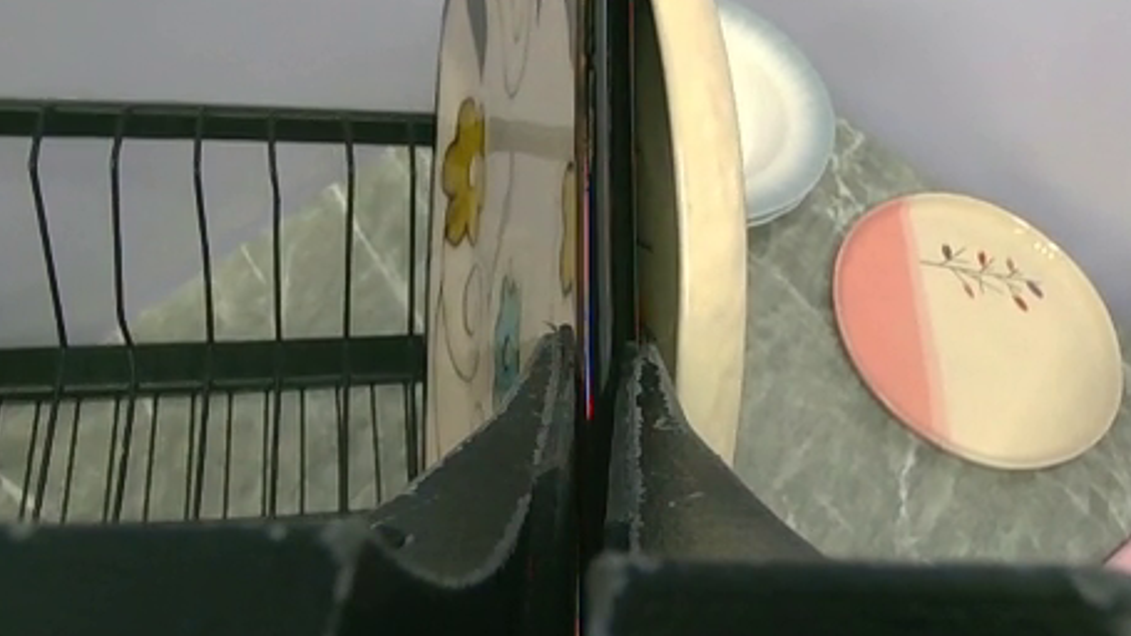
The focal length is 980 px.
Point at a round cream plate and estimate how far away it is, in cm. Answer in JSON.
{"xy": [978, 329], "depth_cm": 66.0}
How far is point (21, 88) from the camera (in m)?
0.399
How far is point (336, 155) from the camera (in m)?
0.607
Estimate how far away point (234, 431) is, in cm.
51.1
